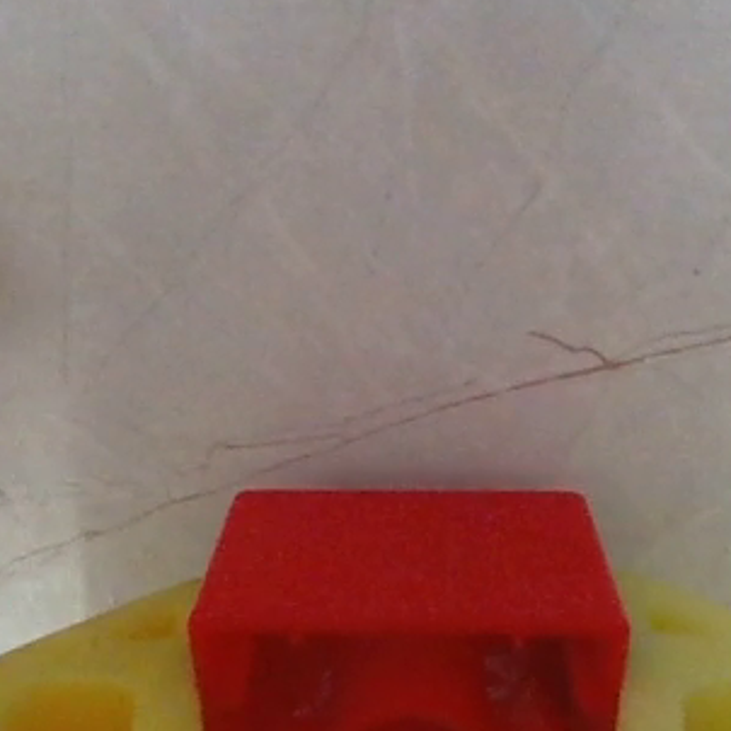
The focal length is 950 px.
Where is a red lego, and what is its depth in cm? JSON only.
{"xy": [412, 652], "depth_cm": 6.7}
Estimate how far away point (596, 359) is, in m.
0.086
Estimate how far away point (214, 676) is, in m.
0.067
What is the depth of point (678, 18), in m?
0.077
